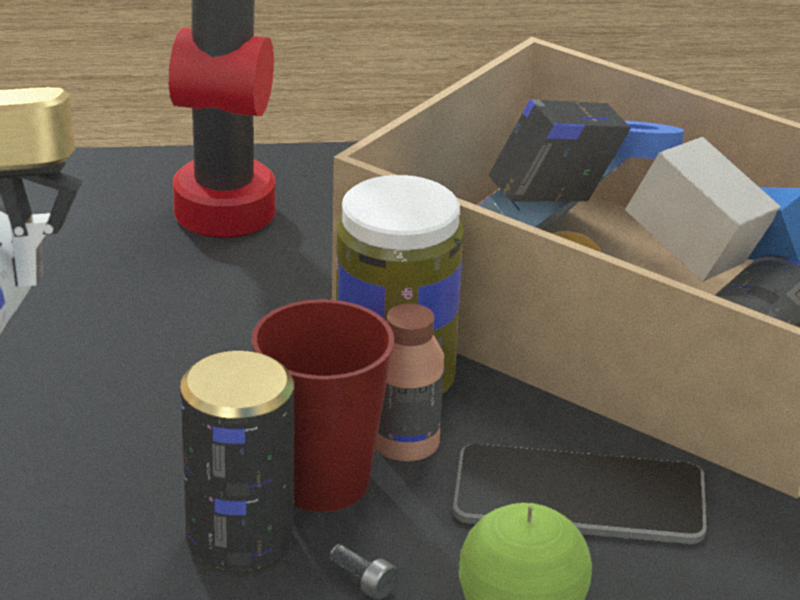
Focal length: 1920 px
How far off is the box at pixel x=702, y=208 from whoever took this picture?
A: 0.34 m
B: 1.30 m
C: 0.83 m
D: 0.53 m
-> B
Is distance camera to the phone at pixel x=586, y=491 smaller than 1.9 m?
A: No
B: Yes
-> B
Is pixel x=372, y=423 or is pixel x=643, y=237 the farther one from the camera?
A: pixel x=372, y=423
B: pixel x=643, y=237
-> B
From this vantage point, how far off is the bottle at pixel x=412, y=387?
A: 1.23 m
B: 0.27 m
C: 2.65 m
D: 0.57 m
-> A
